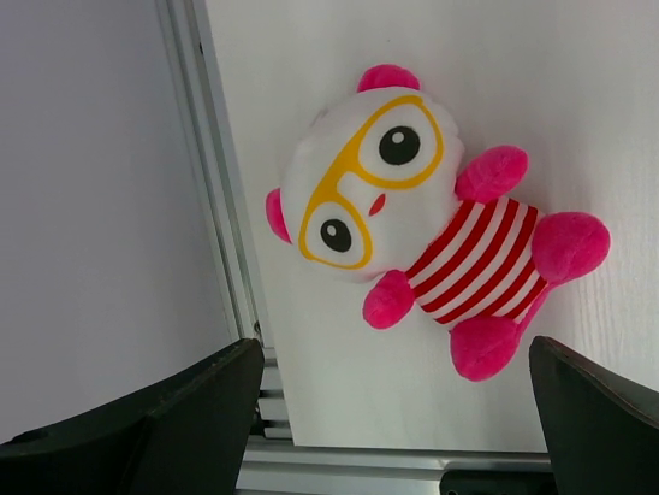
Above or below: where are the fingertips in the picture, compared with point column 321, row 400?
above
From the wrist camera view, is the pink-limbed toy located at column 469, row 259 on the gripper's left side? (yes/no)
no
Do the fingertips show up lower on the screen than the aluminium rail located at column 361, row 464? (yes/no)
no
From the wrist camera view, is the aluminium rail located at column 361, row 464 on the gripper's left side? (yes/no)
yes
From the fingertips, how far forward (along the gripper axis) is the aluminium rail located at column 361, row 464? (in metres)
around 0.059 m
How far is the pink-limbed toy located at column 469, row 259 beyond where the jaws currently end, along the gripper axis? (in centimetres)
around 9.9 cm
